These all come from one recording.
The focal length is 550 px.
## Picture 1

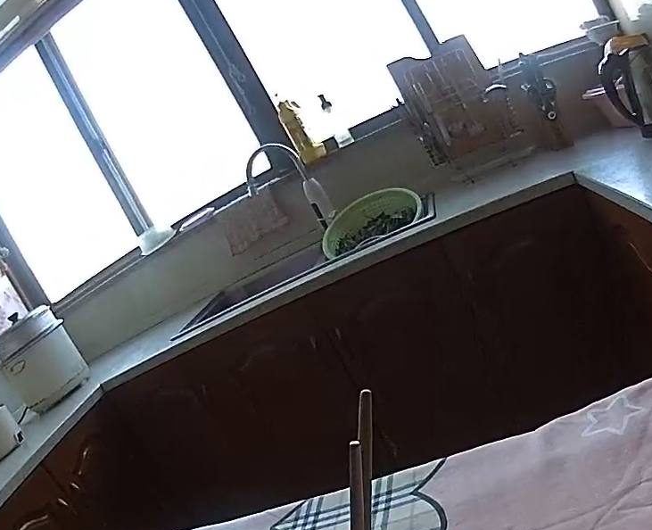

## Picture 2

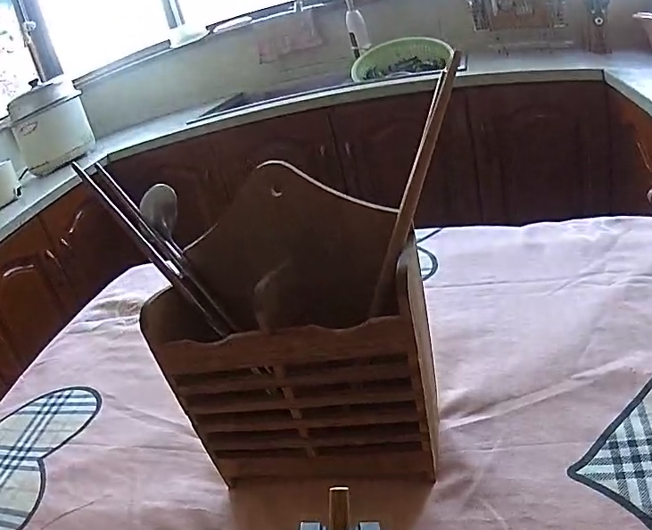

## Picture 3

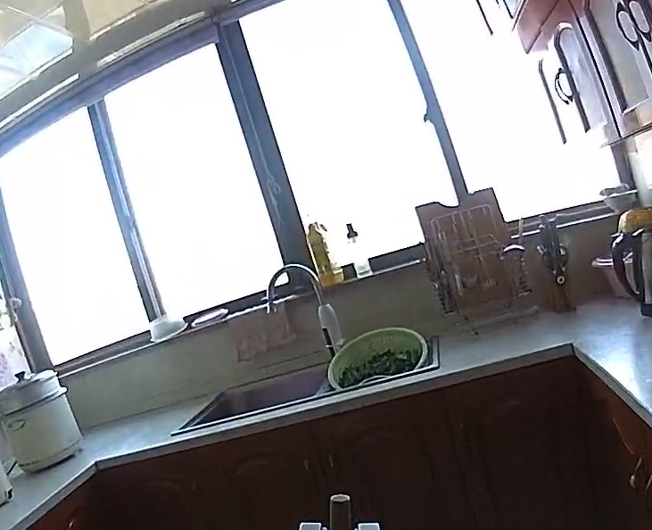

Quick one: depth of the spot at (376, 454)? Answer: 1.27m
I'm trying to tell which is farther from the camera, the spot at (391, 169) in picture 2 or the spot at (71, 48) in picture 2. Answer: The spot at (71, 48) in picture 2
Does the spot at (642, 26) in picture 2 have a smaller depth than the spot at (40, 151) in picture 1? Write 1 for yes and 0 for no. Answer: 1
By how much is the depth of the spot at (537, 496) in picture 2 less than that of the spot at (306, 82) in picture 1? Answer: 1.55m
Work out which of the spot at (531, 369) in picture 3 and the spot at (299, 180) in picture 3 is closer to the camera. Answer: The spot at (531, 369) in picture 3
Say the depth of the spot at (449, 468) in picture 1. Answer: 0.45m
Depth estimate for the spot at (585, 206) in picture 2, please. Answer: 1.26m
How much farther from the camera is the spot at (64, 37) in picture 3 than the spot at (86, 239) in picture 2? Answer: 0.39m
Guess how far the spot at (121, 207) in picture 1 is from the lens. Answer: 2.02m
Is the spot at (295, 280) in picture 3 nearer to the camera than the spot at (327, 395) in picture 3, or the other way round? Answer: The spot at (327, 395) in picture 3
